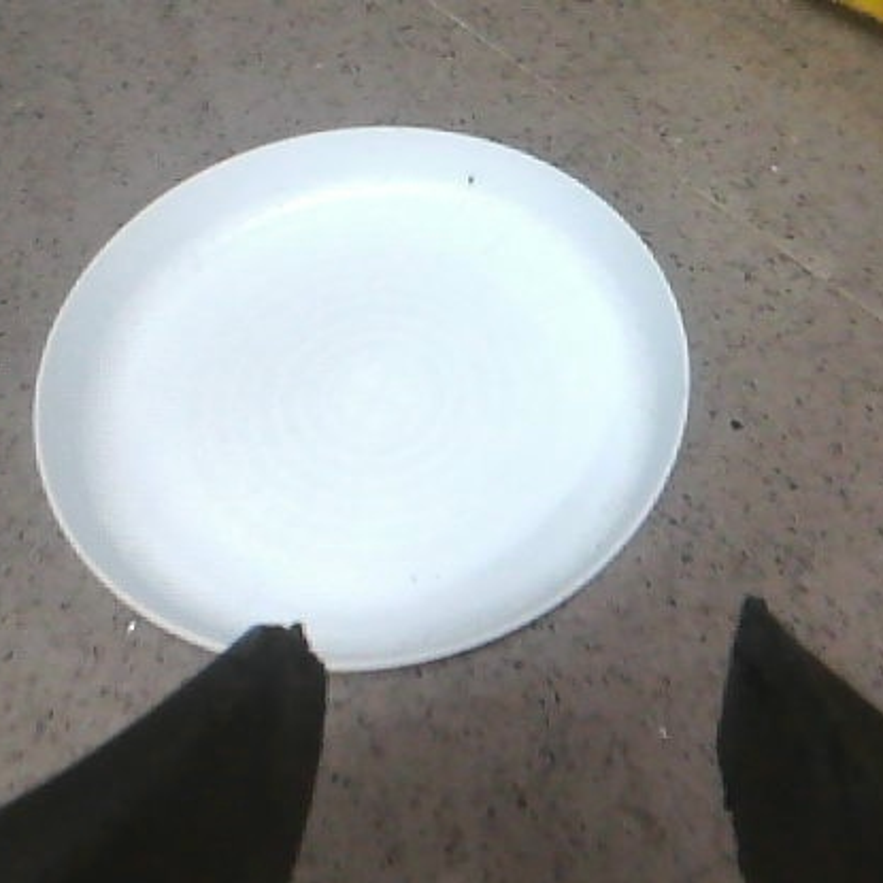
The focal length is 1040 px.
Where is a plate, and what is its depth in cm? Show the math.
Location: (362, 388)
Edge pixels: (47, 345), (678, 445)
Span in the image = sqrt((678 - 47)**2 + (445 - 345)**2) = 639 px
Physical span ~ 18.1 cm
Depth = focal length * physical span / span in the image = 1040 * 18.1 / 639 = 29.5 cm
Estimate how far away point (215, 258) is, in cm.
33.3
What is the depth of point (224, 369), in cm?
31.5
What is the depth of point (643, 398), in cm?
30.4
